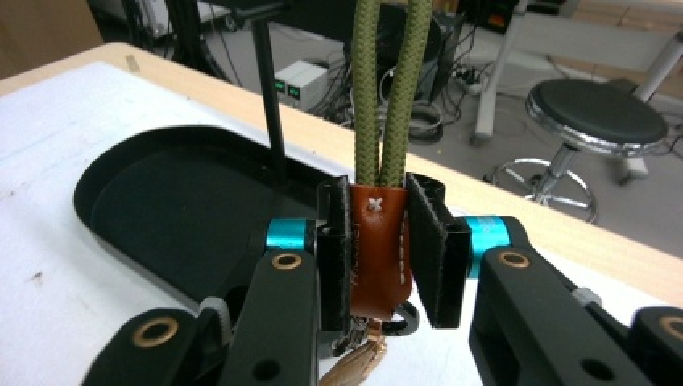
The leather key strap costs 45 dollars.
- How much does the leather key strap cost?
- The leather key strap costs 45 dollars.
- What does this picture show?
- A robotic gripper holds a brown leather piece with a green cord and metal hardware above a table, with a stool and cables in the background.
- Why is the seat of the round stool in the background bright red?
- The stool's seat is actually black, not bright red.
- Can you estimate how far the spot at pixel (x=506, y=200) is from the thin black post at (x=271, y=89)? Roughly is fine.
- 11 inches
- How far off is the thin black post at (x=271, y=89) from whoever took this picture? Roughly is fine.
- 10 inches
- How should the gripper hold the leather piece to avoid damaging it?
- Grip it gently but firmly by its sides.
